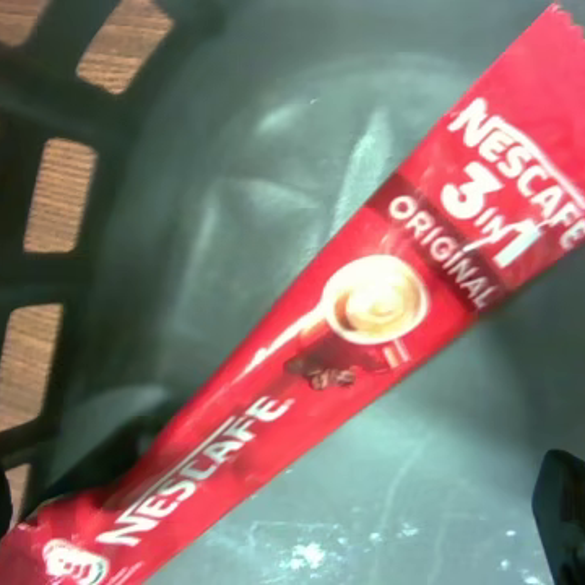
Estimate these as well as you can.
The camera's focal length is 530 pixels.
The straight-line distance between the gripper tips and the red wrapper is 8.2 centimeters.
